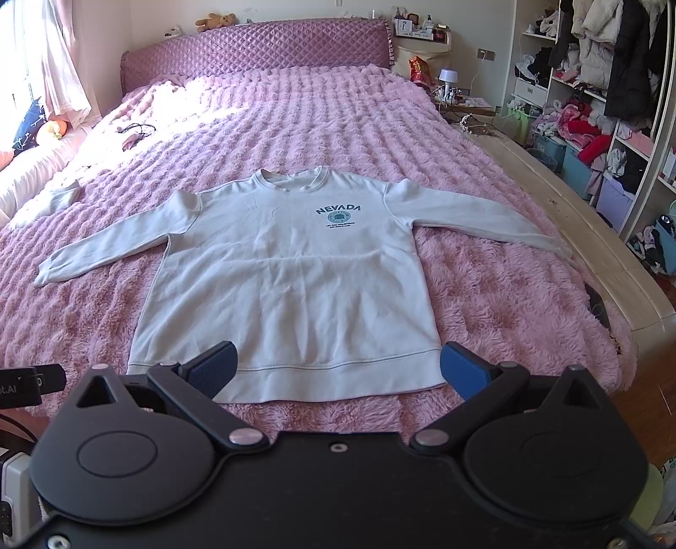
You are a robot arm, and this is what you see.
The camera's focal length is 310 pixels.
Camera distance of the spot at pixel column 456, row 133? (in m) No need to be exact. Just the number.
1.07

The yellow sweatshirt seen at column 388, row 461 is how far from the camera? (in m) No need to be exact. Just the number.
Can't see any yellow sweatshirt.

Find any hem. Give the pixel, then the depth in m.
column 296, row 380, 0.36 meters

